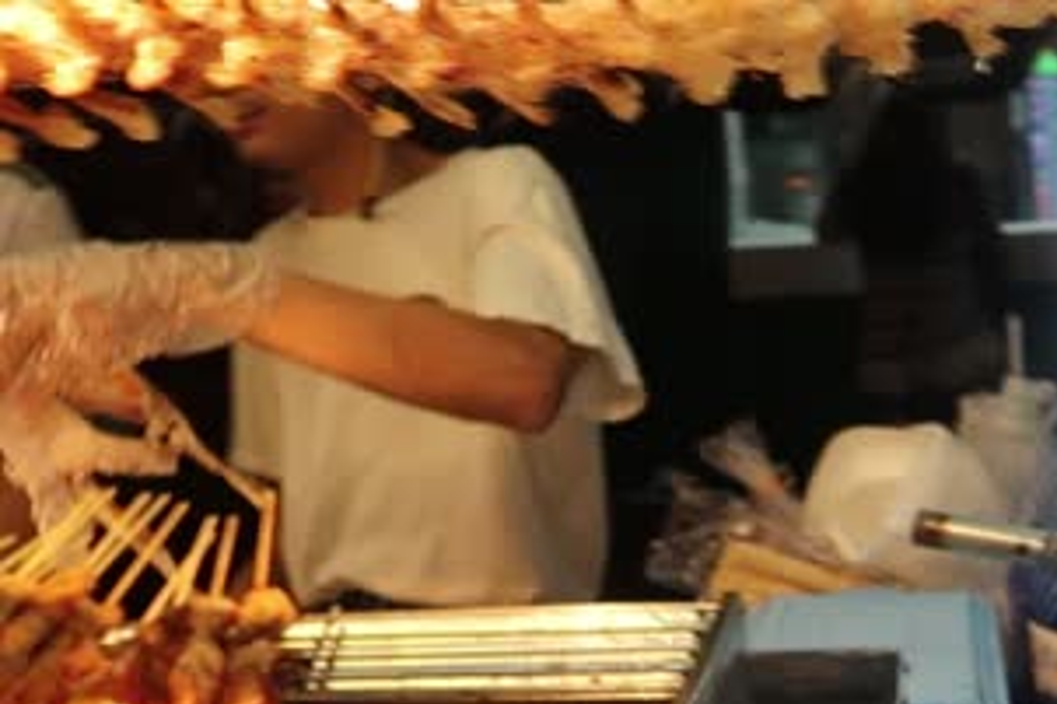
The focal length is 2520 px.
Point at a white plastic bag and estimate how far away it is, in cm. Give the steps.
Location: (894, 499)
Endpoints: (813, 471), (999, 569)
Apparent size = sqrt((999 - 813)**2 + (569 - 471)**2) = 210 px
Physical size ~ 19.2 cm
Depth = focal length * physical size / apparent size = 2520 * 19.2 / 210 = 230.4 cm
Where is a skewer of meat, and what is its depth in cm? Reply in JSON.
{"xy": [253, 660], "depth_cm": 162.6}
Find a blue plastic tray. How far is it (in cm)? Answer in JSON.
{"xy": [922, 646], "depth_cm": 187.8}
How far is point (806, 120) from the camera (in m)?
3.001
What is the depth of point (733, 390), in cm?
307.7
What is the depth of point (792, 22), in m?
1.229
